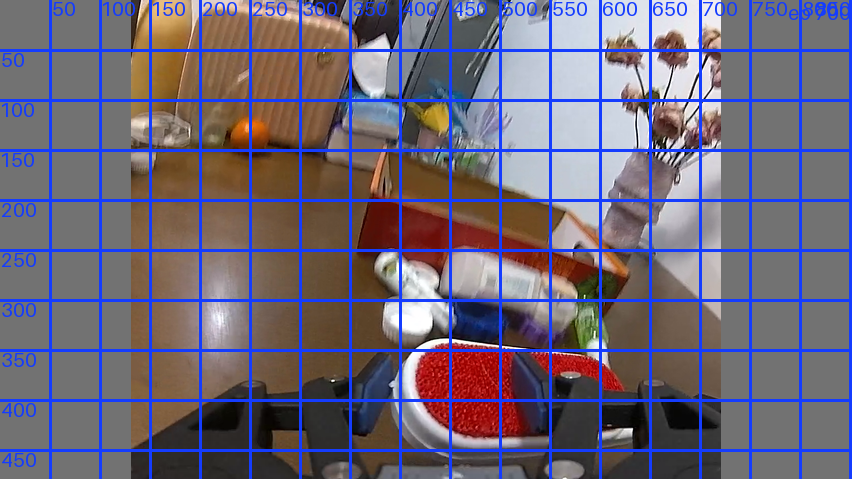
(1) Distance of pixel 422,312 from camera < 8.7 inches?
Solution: no
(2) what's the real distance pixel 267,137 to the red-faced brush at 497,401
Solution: about 22.2 inches
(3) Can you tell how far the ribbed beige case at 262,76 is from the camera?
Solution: about 22.1 inches
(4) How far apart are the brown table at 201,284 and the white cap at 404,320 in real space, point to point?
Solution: about 6.7 inches
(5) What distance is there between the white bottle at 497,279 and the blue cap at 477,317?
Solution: about 1.6 inches
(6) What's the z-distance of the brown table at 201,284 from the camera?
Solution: about 10.5 inches
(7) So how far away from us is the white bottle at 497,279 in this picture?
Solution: about 13.3 inches
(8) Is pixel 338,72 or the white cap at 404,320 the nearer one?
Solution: the white cap at 404,320
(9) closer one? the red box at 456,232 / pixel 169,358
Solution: pixel 169,358
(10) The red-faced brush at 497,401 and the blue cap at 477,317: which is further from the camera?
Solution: the blue cap
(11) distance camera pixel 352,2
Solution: about 158.8 inches
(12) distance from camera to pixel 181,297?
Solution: about 9.7 inches
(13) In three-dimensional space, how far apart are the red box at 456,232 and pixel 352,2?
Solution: about 188.5 inches
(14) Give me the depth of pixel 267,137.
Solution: about 22.2 inches
